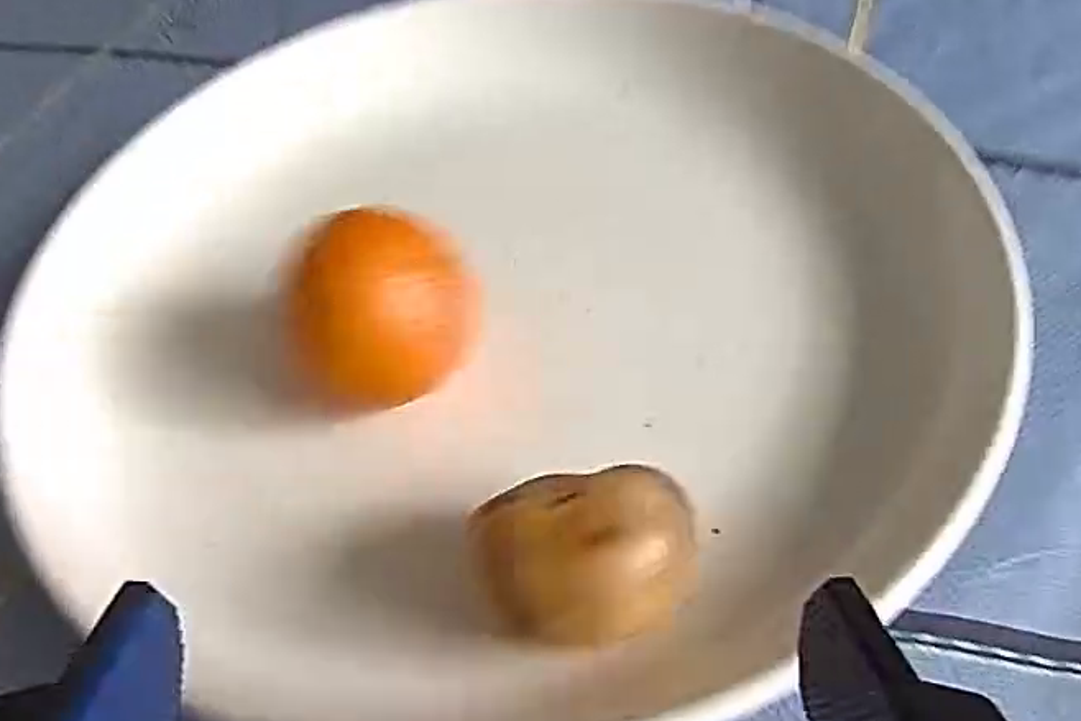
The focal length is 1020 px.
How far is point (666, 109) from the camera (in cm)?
30.9
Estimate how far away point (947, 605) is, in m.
0.199
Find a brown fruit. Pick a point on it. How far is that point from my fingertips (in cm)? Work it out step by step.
Where the fingertips would meet: pixel (502, 612), depth ~ 12.9 cm
Brown fruit: pixel (584, 552), depth ~ 17.7 cm
Forward = object depth - fingertip depth = 17.7 - 12.9 = 4.8 cm
Right of the fingertips ~ 1.5 cm
Down from the fingertips ~ 0.3 cm
Straight-line distance = sqrt(forward**2 + right**2 + down**2) = sqrt(4.8**2 + 1.5**2 + 0.3**2) = 5.0 cm
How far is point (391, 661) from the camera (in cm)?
19.7
